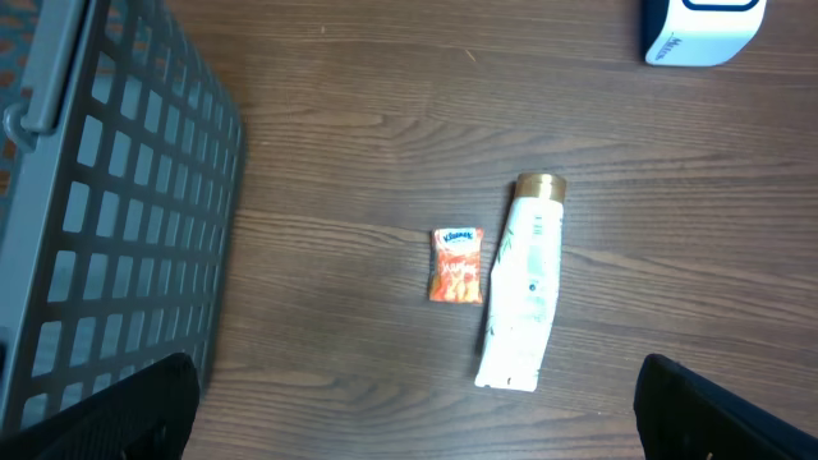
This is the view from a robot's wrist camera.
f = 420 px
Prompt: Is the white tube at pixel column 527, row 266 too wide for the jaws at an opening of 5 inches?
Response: no

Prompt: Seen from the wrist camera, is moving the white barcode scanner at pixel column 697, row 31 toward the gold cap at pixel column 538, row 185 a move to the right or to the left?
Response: left

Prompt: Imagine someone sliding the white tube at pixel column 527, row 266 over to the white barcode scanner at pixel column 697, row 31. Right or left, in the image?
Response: right

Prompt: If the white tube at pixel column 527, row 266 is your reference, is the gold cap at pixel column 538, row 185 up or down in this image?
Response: up

